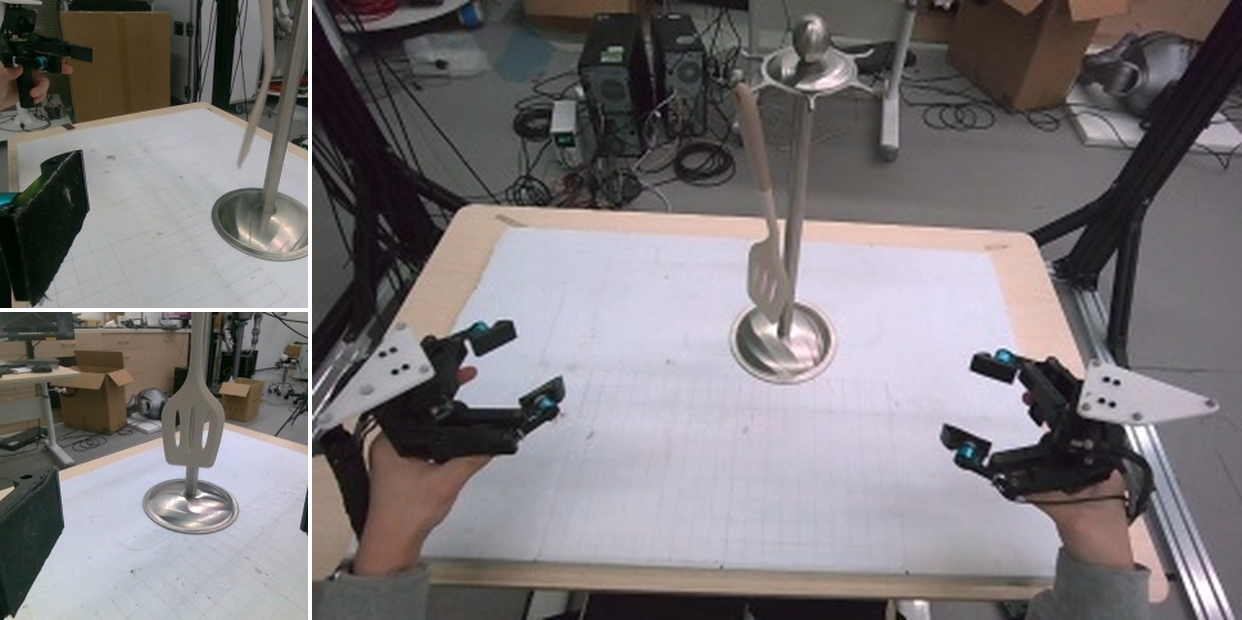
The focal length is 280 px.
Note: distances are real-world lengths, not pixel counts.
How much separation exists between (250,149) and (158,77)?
175.8 cm

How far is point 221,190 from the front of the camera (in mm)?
452

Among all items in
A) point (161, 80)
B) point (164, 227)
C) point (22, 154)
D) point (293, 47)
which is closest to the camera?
point (293, 47)

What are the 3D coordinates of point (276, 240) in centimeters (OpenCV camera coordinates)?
(15.5, 10.9, 34.2)

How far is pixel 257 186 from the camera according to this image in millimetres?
455

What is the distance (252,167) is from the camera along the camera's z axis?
512mm

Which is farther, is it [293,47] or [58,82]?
[58,82]

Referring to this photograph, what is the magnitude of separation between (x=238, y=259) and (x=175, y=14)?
2461 mm

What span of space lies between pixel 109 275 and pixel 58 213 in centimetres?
26.8

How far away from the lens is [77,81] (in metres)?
2.07

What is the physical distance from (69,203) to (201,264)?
275 millimetres

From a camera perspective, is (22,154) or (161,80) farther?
(161,80)

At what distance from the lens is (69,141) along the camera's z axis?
648 mm

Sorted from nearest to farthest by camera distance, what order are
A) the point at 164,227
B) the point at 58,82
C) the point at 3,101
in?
the point at 164,227 → the point at 3,101 → the point at 58,82

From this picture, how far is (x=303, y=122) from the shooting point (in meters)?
2.46

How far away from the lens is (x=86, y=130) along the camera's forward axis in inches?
27.60

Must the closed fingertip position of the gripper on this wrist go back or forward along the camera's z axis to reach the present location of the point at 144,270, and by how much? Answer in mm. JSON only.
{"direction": "forward", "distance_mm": 208}

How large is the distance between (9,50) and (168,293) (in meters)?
0.39

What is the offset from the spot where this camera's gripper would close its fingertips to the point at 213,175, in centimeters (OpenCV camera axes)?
(9.1, 3.1, 38.1)

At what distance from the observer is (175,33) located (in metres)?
2.47

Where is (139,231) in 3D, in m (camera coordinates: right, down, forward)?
(-0.019, 0.104, 0.377)

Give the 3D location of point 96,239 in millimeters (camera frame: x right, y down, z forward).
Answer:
(-73, 111, 367)

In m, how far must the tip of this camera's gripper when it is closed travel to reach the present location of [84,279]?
0.26

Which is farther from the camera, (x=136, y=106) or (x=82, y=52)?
(x=136, y=106)

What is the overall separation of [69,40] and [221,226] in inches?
74.96

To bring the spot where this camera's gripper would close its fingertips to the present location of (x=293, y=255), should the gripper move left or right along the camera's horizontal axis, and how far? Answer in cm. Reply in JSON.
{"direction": "right", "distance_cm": 15.0}

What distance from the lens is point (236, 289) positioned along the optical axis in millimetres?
291
